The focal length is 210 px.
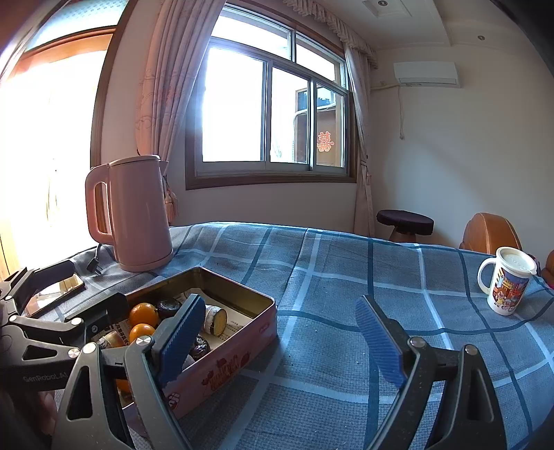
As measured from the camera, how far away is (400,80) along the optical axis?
1.611m

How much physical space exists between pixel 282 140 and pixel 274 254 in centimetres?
143.6

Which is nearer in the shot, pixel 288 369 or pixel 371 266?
pixel 288 369

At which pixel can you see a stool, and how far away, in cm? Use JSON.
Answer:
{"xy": [404, 221], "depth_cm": 167.9}

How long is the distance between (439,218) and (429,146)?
31.12 inches

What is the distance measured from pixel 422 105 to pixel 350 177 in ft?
4.132

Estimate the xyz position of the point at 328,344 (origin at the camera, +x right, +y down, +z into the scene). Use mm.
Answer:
(54, 117, 211)

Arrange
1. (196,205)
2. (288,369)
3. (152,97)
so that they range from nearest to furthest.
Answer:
(288,369) < (152,97) < (196,205)

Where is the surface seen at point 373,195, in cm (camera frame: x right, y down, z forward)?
(113.9, -52.8, 236.6)

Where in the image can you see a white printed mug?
(507,285)

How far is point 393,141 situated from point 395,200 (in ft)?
2.273

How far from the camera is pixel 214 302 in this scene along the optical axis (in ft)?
0.931

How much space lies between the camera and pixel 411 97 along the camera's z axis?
5.437ft

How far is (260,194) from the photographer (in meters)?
1.424

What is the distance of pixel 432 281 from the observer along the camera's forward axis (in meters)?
0.299

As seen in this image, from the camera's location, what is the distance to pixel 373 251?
364 millimetres

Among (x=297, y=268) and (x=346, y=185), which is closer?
(x=297, y=268)

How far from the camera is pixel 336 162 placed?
83.18 inches

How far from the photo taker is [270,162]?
148.9 centimetres
